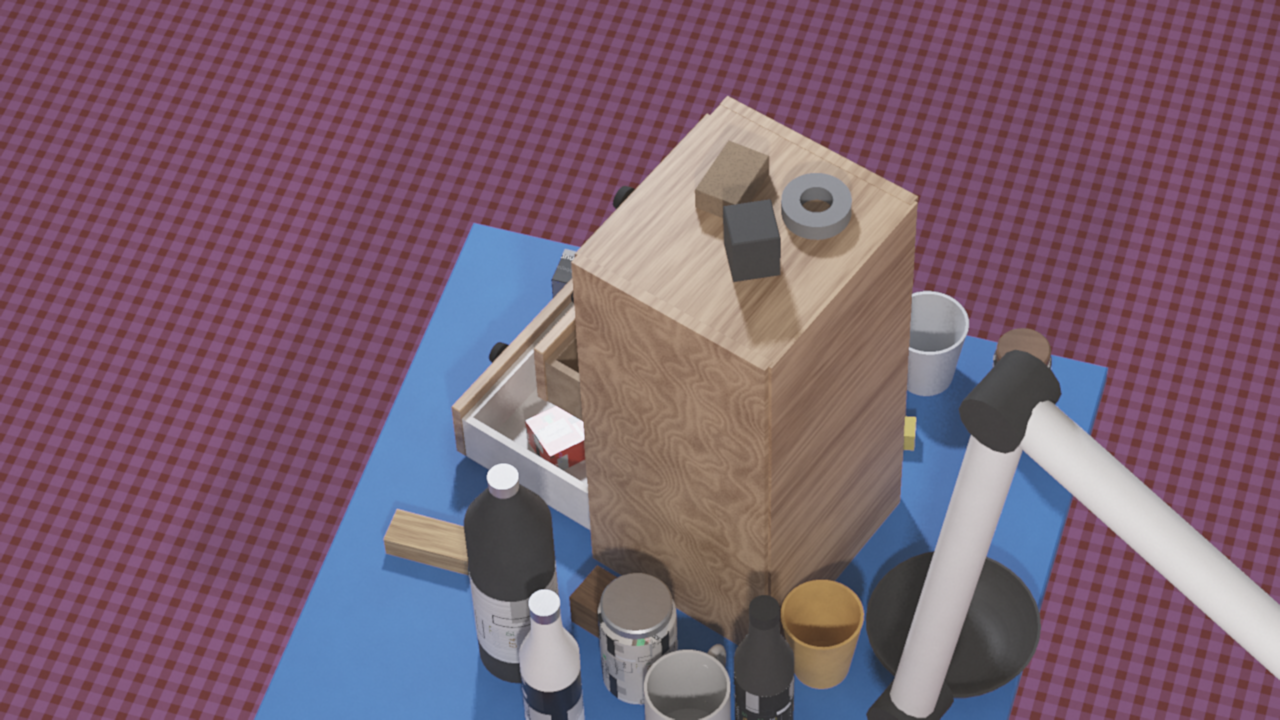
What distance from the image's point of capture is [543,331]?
3.665m

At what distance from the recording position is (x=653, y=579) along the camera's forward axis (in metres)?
3.398

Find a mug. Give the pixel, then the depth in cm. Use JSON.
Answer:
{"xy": [688, 686], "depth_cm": 342.7}

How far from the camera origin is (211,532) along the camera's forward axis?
4.625 metres

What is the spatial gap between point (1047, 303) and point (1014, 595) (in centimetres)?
137.4

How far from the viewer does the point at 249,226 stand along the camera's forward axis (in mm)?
4952

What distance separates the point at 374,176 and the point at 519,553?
178.3 cm

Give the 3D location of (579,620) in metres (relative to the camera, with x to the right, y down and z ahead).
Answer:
(-0.063, 0.273, 3.520)

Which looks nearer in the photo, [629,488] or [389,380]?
[629,488]

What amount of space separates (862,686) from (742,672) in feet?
0.661

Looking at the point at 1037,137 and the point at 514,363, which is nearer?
the point at 514,363

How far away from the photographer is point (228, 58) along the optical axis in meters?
5.155

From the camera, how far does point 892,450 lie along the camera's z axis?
11.511ft

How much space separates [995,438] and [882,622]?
0.766m

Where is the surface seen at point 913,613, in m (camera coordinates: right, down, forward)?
(0.286, 0.265, 3.520)

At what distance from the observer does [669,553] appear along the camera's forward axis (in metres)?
3.465

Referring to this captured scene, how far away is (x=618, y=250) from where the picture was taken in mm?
3188

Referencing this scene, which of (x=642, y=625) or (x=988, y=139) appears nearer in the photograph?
(x=642, y=625)
